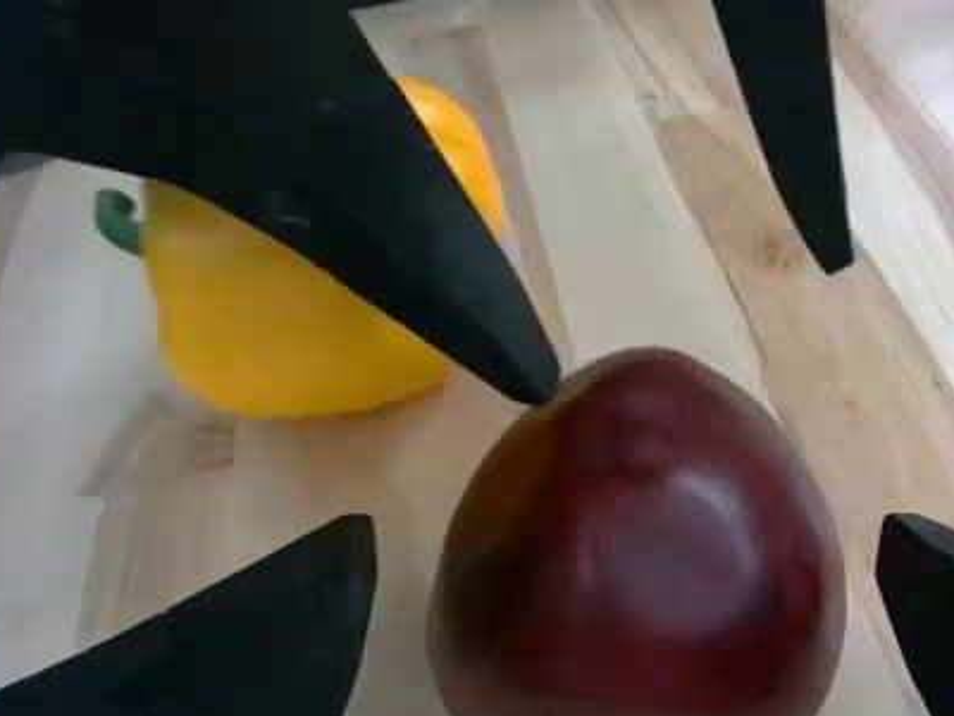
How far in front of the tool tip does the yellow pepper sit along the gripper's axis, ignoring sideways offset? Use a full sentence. The approach-axis offset between the TCP and the yellow pepper is 2.2 inches.
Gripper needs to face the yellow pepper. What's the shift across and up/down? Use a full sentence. In the plane normal to the approach direction, the tool must move to align with the yellow pepper by 2.6 inches left and 1.1 inches up.
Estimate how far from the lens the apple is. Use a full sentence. The z-distance from the camera to the apple is 3.9 inches.
